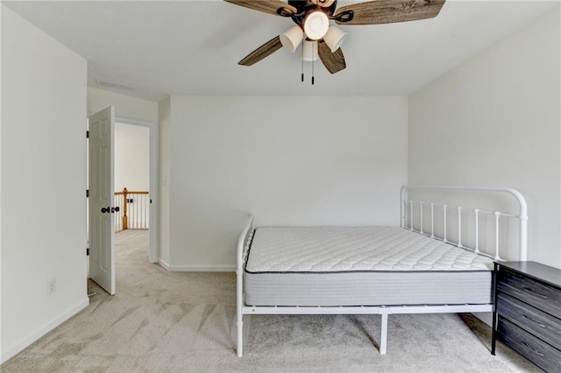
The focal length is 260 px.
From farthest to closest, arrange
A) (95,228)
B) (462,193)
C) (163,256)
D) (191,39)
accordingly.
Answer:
(163,256) → (95,228) → (462,193) → (191,39)

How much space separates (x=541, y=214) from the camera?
1.76m

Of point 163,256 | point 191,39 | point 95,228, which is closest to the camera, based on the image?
point 191,39

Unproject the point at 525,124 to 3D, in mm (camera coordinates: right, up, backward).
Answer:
(1763, 445, -1861)

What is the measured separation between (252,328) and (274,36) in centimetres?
232

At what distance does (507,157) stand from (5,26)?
3709mm

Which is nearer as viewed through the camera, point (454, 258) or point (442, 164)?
point (454, 258)

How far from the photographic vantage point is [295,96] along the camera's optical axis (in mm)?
3383

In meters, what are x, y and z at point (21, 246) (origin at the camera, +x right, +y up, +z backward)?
(-1.86, -0.43, -1.86)

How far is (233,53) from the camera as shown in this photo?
2.26m

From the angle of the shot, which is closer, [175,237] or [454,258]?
[454,258]

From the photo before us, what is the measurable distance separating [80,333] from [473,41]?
3.86 meters

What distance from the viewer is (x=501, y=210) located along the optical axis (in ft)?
6.77

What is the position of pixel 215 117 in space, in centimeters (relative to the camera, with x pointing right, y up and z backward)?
(-85, 90, -338)

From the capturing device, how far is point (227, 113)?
3.39 meters

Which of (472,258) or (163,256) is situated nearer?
(472,258)

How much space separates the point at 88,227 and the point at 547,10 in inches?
180

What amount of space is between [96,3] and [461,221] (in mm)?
3368

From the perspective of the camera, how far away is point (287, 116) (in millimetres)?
3396

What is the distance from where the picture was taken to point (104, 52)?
7.38ft

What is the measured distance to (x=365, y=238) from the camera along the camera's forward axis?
2617 millimetres

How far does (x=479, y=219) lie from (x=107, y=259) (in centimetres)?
363

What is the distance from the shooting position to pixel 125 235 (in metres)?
5.48
